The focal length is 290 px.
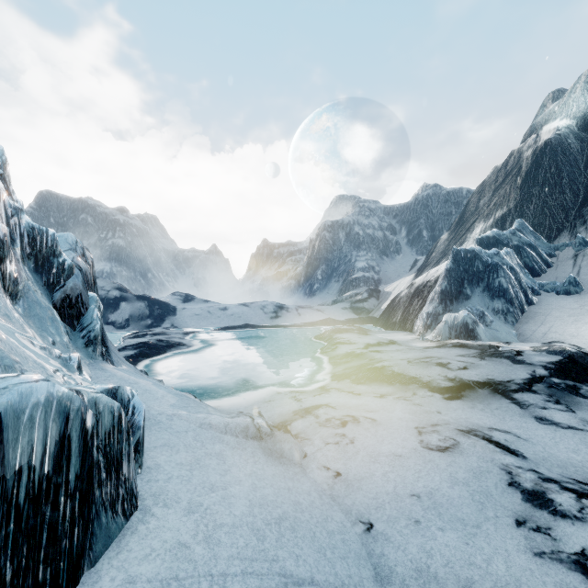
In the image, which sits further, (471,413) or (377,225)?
(377,225)

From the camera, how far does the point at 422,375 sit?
428 inches

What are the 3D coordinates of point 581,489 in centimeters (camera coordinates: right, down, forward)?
(451, 307, 462)

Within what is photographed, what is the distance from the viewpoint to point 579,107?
39.8m

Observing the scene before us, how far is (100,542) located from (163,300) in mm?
39502

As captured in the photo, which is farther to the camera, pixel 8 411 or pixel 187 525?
pixel 187 525

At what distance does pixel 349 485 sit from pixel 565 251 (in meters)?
35.6

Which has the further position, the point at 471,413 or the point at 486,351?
the point at 486,351

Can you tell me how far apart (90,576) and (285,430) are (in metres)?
4.13

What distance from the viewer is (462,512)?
14.3ft

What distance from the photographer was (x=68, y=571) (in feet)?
6.71

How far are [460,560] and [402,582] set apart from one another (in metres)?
0.86

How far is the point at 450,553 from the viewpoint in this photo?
3.61m

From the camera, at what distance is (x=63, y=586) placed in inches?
79.1

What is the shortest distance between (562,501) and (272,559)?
14.3 feet

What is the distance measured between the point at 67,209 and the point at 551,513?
3952 inches

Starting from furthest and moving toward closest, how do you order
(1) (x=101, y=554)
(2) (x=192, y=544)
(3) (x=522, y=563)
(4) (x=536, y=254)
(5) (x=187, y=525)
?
(4) (x=536, y=254), (3) (x=522, y=563), (5) (x=187, y=525), (2) (x=192, y=544), (1) (x=101, y=554)

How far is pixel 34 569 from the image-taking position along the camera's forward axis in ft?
6.01

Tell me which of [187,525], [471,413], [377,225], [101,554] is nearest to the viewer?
[101,554]

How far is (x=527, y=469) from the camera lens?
5273 millimetres

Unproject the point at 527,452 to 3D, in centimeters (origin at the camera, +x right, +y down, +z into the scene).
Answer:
(479, 324, 602)

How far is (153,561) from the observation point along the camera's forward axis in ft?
8.38

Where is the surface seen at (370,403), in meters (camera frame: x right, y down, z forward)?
(2.35, 3.36, 9.00)
